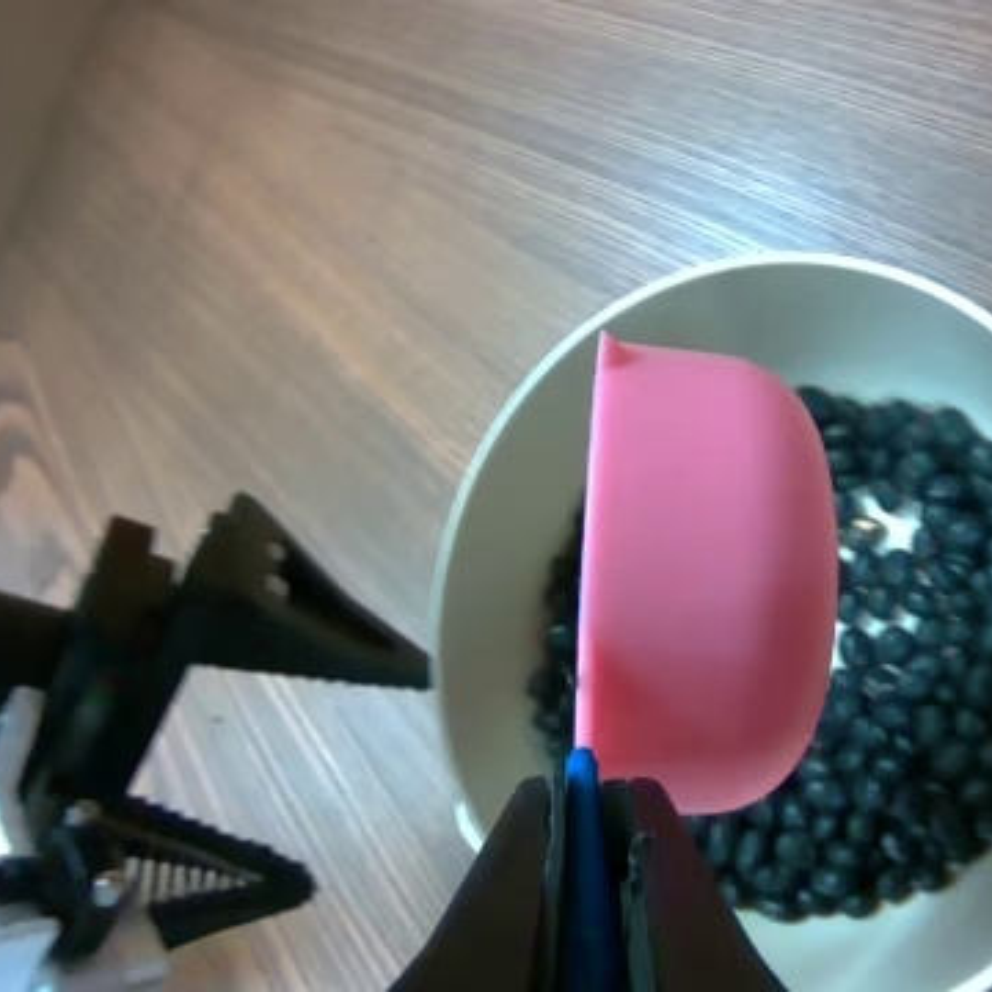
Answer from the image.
[INFO] left or right from the jaws to the white bowl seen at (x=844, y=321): right
[INFO] EE-frame vertical error the white bowl: 1.9 cm up
[INFO] hand lateral shift for the pink scoop: 1.6 cm to the right
[INFO] remaining gripper advance to the white bowl: 14.2 cm
[INFO] gripper approach distance the pink scoop: 4.1 cm
[INFO] in-hand camera vertical offset from the gripper's centerline to the pink scoop: 1.7 cm up
